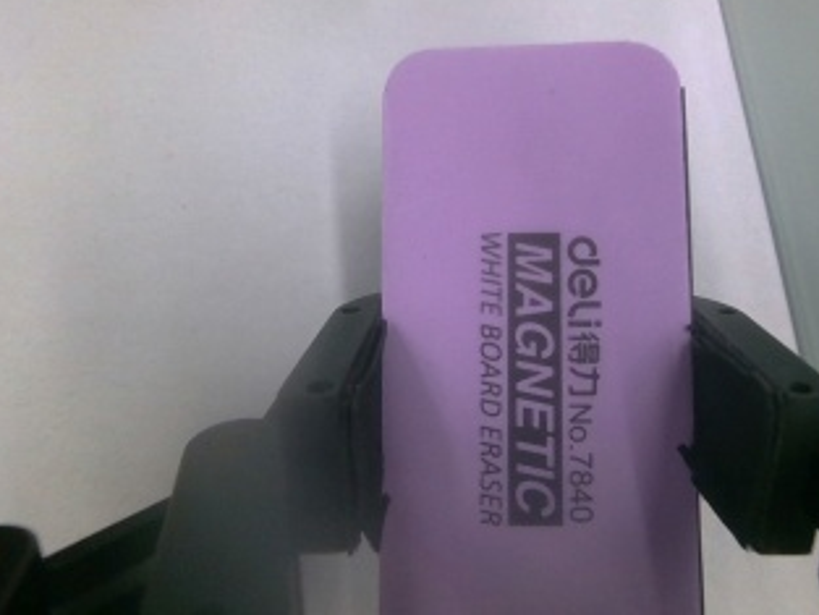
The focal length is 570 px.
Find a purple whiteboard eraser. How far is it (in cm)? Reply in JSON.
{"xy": [540, 519], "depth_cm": 7.7}
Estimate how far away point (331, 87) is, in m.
0.137
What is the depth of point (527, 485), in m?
0.078
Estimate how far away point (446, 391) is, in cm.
7.9
